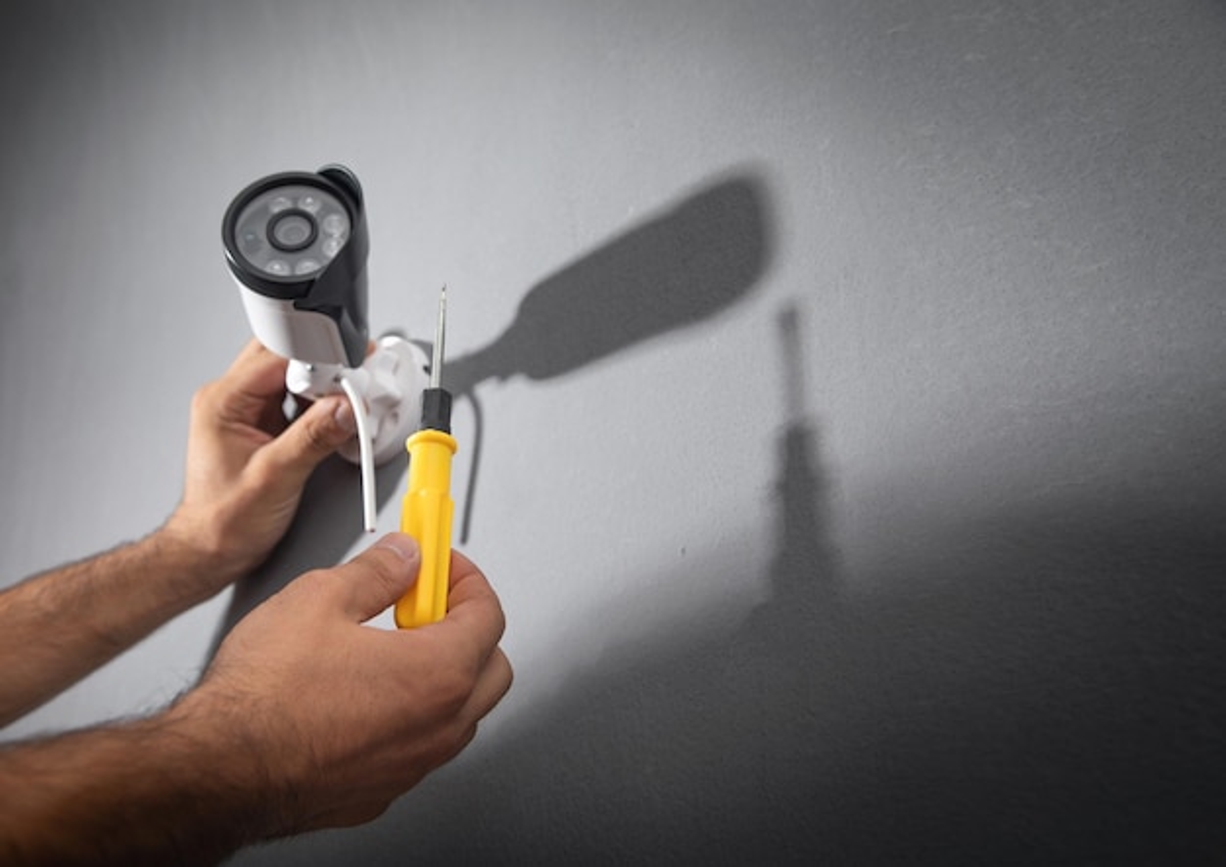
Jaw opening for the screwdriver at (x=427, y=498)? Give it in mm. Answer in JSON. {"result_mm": 23}
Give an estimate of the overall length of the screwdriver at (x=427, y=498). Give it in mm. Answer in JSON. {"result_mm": 163}
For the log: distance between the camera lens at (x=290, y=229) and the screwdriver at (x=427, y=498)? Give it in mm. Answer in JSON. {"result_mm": 188}
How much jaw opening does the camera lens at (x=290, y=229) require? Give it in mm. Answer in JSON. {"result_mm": 66}
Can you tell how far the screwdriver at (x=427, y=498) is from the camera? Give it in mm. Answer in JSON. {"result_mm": 575}
